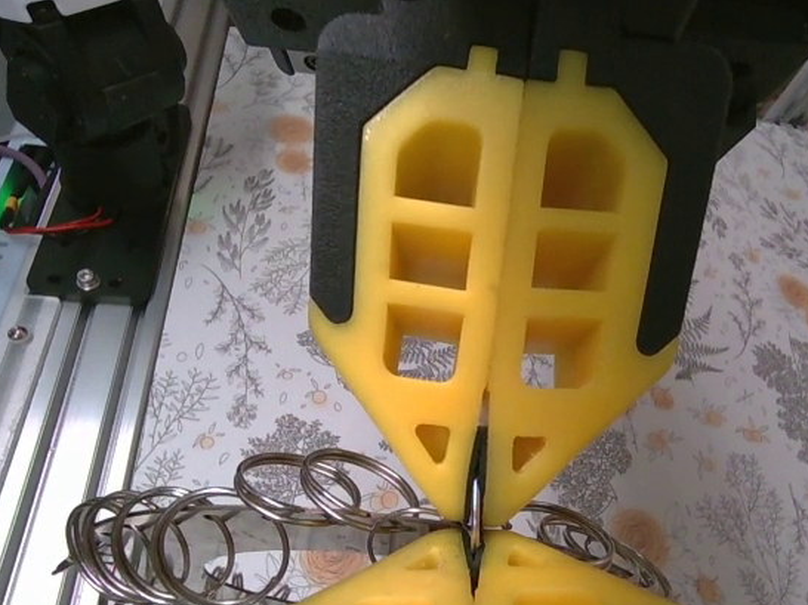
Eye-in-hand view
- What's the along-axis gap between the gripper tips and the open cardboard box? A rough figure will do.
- The camera can't see the open cardboard box from here.
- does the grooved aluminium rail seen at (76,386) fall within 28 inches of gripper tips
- Yes
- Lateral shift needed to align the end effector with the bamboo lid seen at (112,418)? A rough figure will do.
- I can't answer that: there isn't a bamboo lid in the photo.
